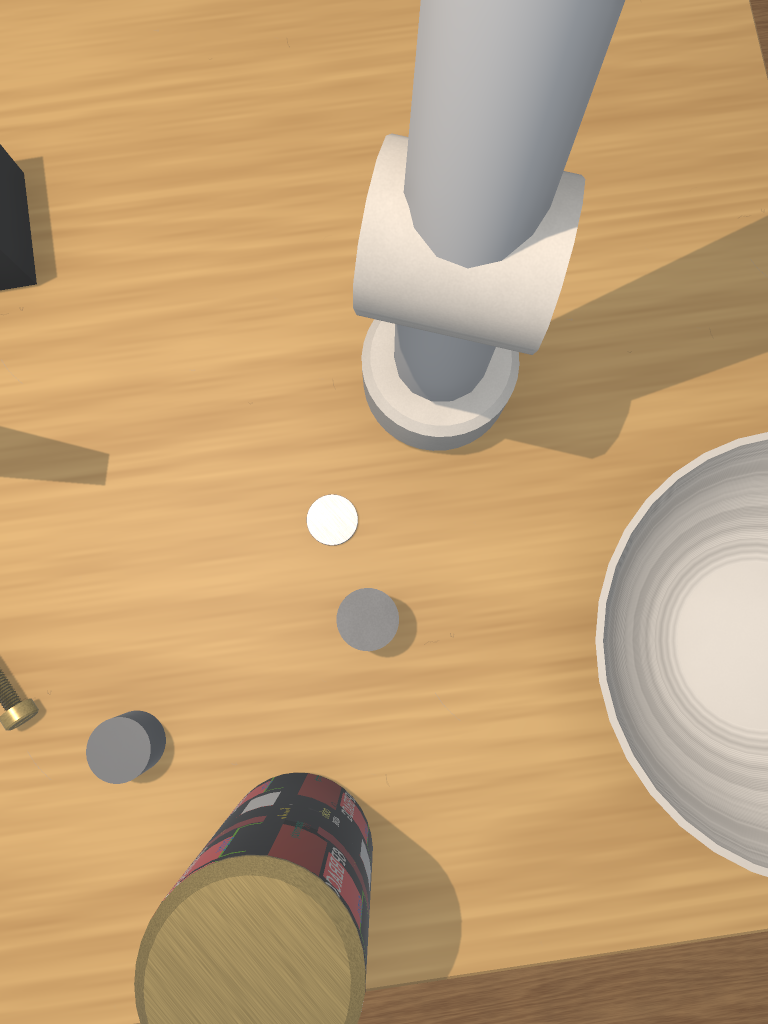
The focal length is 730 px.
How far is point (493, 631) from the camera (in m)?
0.34
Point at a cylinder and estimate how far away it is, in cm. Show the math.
Position in the image: (367, 619)
Edge pixels: (336, 619), (398, 619)
Size in pixels = 398 − 336 = 62 px
Actual size ≈ 2.6 cm
Depth = focal length × actual size ÷ size in pixels = 730 × 2.6 ÷ 62 = 30.6 cm
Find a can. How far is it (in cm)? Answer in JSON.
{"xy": [266, 915], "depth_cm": 20.6}
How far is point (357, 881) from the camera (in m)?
0.24
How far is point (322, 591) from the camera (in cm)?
34.0
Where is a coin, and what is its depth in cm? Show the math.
Position in the image: (332, 520)
Edge pixels: (332, 494), (332, 545)
Size in pixels = 545 − 494 = 51 px
Actual size ≈ 2.4 cm
Depth = focal length × actual size ÷ size in pixels = 730 × 2.4 ÷ 51 = 34.4 cm
